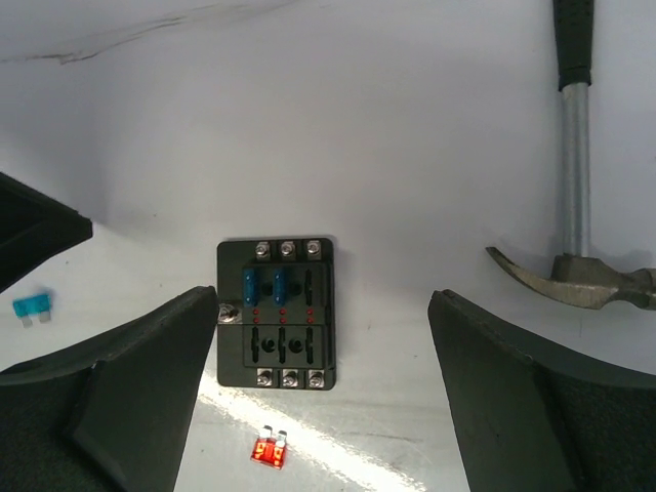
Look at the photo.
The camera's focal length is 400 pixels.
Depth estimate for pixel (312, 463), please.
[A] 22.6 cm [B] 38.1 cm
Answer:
[A]
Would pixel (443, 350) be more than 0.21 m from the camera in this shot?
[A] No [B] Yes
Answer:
[A]
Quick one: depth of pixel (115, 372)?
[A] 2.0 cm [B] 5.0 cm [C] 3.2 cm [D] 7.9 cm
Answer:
[D]
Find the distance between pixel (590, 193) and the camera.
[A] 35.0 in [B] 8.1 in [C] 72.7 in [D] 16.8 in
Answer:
[B]
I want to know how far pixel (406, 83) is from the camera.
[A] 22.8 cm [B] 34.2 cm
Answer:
[A]
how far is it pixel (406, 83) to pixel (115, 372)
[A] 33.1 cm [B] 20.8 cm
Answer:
[B]
